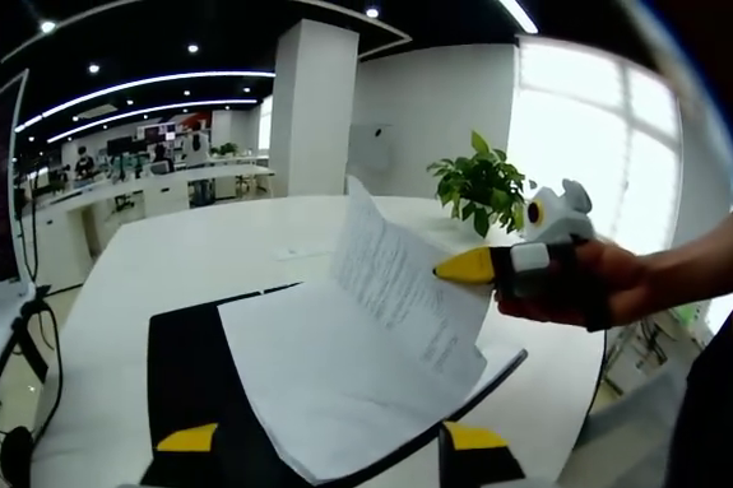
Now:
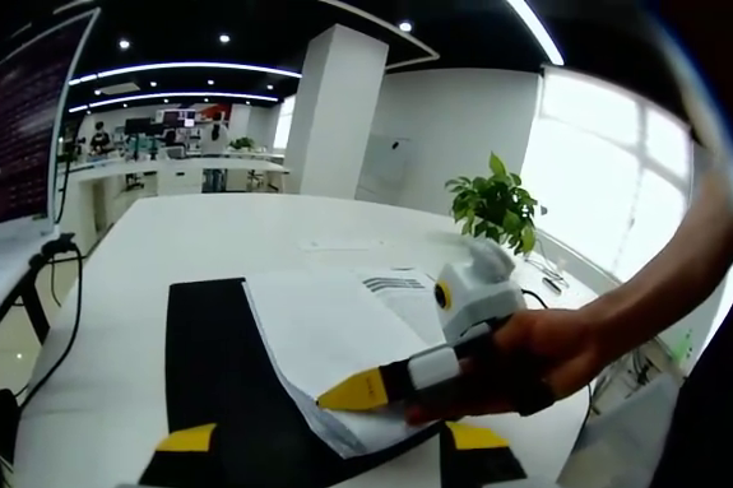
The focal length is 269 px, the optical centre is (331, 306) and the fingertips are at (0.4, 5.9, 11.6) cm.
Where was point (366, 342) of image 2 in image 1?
[337, 350]
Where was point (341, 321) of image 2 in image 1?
[314, 335]
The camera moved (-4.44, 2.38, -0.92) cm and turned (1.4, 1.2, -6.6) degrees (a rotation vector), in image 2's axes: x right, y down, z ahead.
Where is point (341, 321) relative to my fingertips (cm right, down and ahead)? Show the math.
Match in image 1: (314, 335)
Lens distortion: small
With the camera's turn undone = (314, 335) rotated by (-1.4, -1.2, 6.6) degrees = (305, 339)
Parallax in x = 305 - 341 = -36 px
Pixels from centre = 305 - 331 = -26 px
Depth = (focal length × move right - pixels from centre × move ahead) / parallax = (269 × (-4.44) - (-26) × (-0.92)) / (-36) = (-1194.36 - 23.92) / (-36) = -1218.28 / (-36) = 33.8 cm
Right of the camera = (x - centre x) × depth / focal length = (341 - 331) × 33.8 / 269 = 1.3 cm
Down from the camera = (y - centre y) × depth / focal length = (321 - 306) × 33.8 / 269 = 1.9 cm
From the fingertips = (right, down, depth) - fingertips = (1.3, 1.9, 33.8) - (0.4, 5.9, 11.6) = (0.9, -4.0, 22.2) cm
Between the fingers? no
